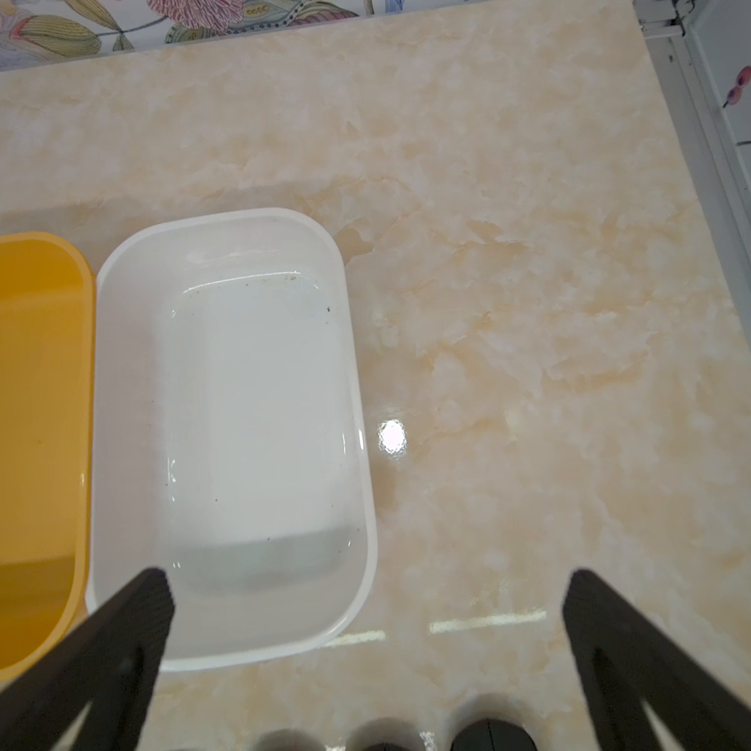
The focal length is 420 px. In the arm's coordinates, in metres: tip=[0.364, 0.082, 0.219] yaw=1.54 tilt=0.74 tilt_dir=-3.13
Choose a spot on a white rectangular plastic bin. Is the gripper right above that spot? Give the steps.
White rectangular plastic bin: at (233, 491)
Going straight down, the gripper lands at: (379, 535)
Gap right in the image ≈ -0.105 m
Gap up in the image ≈ 0.021 m
Image right, in the arm's axes = (cos(yaw), sin(yaw)) = (cos(1.54), sin(1.54)) = (0.031, 1.000)
Image up, in the arm's axes = (-sin(yaw), cos(yaw)) = (-1.000, 0.031)
Move = gap right × image right + gap up × image up = -0.105 × (0.031, 1.000) + 0.021 × (-1.000, 0.031) = (-0.024, -0.104) m
New position = tip + move = (0.364, 0.082) + (-0.024, -0.104) = (0.340, -0.022) m
Length of the move = √((-0.024)² + (-0.104)²) = 0.107 m
Lined up (within 0.02 m)? 0.107 ≥ 0.02, so no
